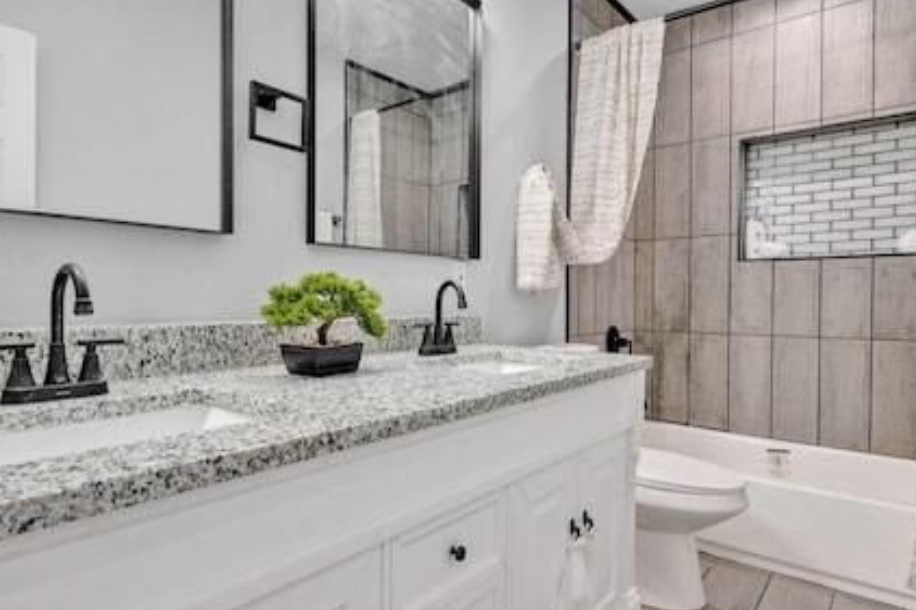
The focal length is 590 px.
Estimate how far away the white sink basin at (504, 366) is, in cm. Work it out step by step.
Opposite edges: (459, 365), (537, 370)
Actual size ≈ 23.1 cm
Apparent size = √((537 − 459)² + (370 − 365)²) = 78 px
Distance = focal length × actual size ÷ apparent size = 590 × 23.1 ÷ 78 = 174.7 cm
